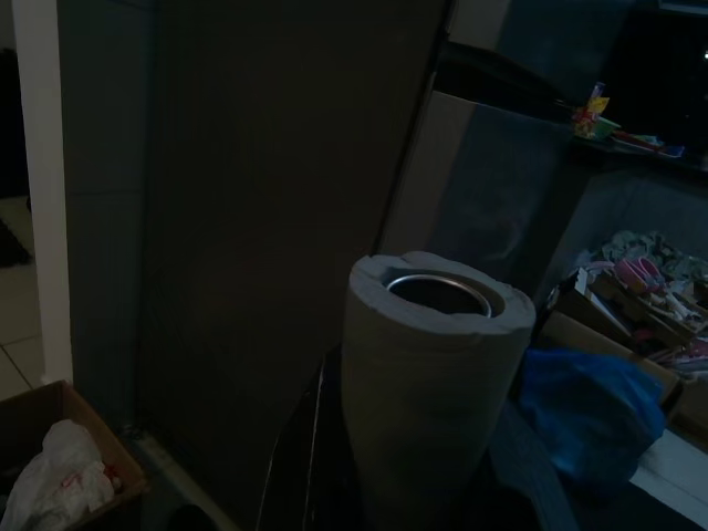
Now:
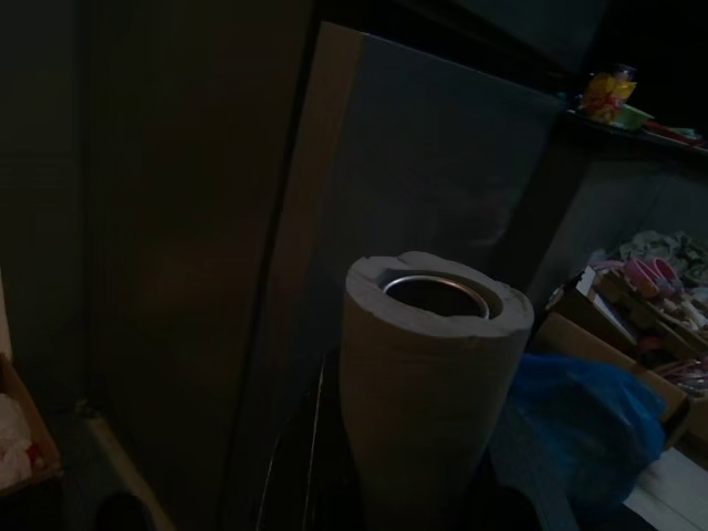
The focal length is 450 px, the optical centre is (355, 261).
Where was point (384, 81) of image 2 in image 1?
[478, 135]
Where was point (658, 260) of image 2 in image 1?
[643, 259]
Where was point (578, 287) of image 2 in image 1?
[576, 287]
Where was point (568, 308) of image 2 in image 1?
[567, 306]
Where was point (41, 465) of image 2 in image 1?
[118, 484]
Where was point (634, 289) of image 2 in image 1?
[625, 286]
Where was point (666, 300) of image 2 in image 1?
[652, 294]
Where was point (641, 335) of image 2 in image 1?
[634, 327]
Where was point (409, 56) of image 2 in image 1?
[494, 114]
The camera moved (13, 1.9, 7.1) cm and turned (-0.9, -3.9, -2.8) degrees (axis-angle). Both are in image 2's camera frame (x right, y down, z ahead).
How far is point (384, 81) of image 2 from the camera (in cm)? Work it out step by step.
Match in image 1: (478, 135)
Lens distortion: small
Without the rotation = (478, 135) rotated by (0.9, 3.9, 2.8) degrees = (519, 132)
Parallax in x = 519 - 384 = 135 px
Pixels from centre = 519 - 355 = 164 px
Depth = (focal length * move right - pixels from centre * move ahead) / parallax = (450 * 13 - 164 * 7.1) / 135 = (5850 - 1164.4) / 135 = 4685.6 / 135 = 34.7 cm
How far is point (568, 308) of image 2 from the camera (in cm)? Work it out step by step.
Match in image 1: (567, 306)
Lens distortion: small
Without the rotation = (567, 306) rotated by (0.9, 3.9, 2.8) degrees = (603, 312)
Parallax in x = 603 - 568 = 35 px
Pixels from centre = 603 - 355 = 248 px
Depth = (focal length * move right - pixels from centre * move ahead) / parallax = (450 * 13 - 248 * 7.1) / 35 = (5850 - 1760.8) / 35 = 4089.2 / 35 = 116.8 cm
